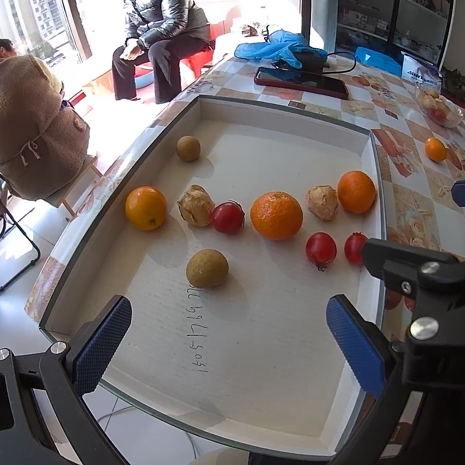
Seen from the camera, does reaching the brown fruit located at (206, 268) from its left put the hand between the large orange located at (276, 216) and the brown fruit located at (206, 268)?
No.
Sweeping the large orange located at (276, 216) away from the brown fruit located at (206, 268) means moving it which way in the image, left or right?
Right.
